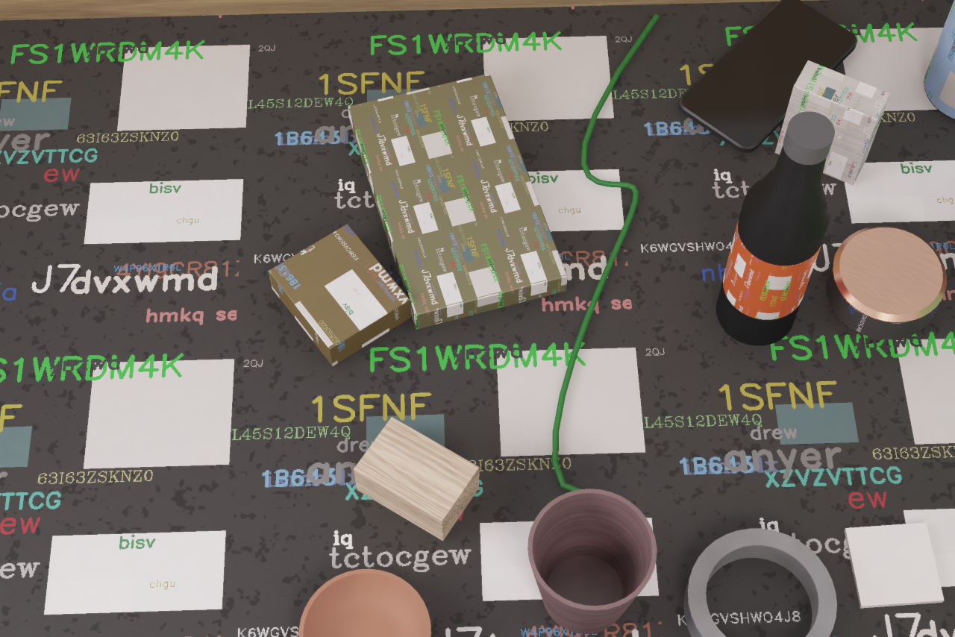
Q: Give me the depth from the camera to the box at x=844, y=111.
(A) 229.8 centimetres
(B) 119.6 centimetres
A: B
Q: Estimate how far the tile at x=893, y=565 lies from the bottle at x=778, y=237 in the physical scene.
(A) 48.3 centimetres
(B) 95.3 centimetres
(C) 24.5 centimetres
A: C
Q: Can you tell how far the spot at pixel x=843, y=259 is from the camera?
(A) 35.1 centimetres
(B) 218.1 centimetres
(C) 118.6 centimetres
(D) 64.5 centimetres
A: C
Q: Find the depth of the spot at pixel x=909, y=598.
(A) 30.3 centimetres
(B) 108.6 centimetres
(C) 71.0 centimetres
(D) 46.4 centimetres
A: B
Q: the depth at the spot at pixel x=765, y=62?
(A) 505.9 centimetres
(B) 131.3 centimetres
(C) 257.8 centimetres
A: B
